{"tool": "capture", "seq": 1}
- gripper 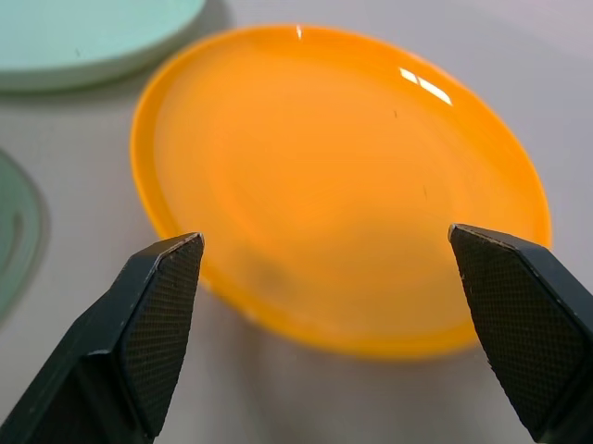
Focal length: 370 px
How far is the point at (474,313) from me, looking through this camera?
9 centimeters
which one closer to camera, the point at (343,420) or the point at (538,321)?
The point at (538,321)
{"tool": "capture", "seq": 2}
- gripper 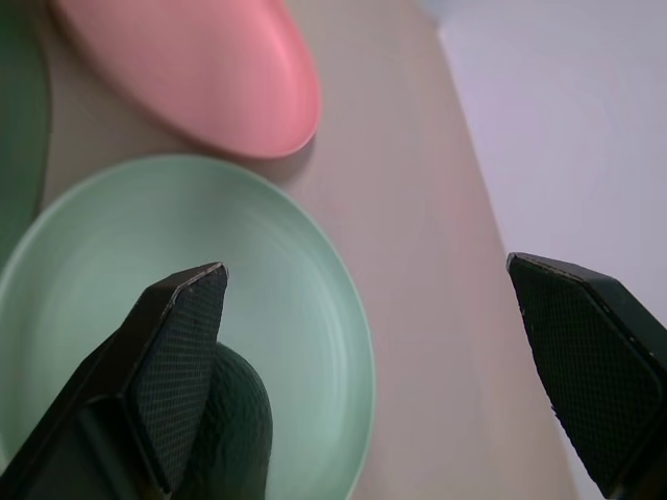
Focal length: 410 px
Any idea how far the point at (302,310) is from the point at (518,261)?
17 centimeters
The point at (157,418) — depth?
6 centimeters
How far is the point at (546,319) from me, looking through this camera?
8 centimeters
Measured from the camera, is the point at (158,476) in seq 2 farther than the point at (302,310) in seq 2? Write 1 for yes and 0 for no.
0
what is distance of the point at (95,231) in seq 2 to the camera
17 centimeters
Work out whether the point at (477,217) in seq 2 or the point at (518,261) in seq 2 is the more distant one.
The point at (477,217) in seq 2
